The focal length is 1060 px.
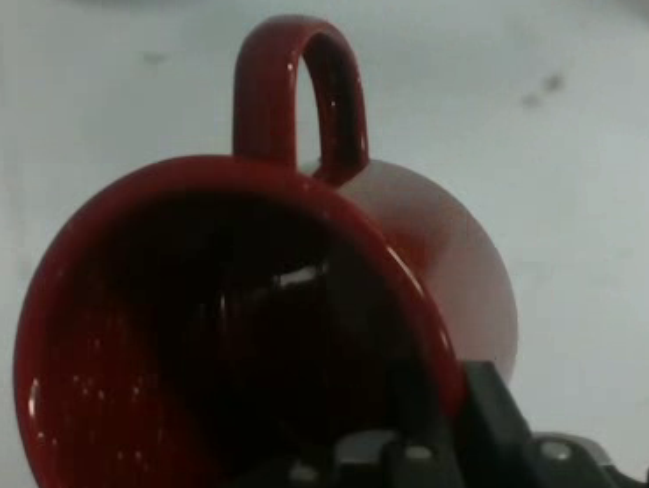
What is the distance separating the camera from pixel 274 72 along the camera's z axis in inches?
7.52

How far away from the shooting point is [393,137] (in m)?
0.420

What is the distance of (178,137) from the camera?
429 millimetres

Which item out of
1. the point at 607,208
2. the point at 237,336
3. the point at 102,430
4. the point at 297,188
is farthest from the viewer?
the point at 607,208

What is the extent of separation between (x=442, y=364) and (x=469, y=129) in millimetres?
263

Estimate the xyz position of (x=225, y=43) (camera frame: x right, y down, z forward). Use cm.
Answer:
(-4.1, -8.3, 43.4)

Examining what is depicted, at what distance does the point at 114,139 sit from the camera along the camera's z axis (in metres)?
0.431

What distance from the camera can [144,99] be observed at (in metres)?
0.433

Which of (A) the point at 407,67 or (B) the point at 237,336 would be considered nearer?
(B) the point at 237,336

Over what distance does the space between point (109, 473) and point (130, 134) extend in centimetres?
23.9

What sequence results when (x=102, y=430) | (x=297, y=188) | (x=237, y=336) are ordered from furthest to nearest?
(x=237, y=336), (x=102, y=430), (x=297, y=188)

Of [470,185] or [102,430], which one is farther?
[470,185]

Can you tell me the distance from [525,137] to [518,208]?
0.028 meters

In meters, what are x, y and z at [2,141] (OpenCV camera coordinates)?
(-0.134, -0.043, 0.435)

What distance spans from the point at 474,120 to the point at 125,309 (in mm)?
228

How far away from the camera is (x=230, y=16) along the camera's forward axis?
1.430 ft

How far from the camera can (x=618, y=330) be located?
1.314 ft

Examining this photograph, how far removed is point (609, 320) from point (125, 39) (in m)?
0.223

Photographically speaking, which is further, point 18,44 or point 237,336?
point 18,44

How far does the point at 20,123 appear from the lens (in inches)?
17.16

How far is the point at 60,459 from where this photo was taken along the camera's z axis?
0.662 ft

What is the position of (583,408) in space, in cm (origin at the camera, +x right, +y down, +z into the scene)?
(9.4, 6.0, 39.7)

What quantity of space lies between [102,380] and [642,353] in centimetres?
24.2
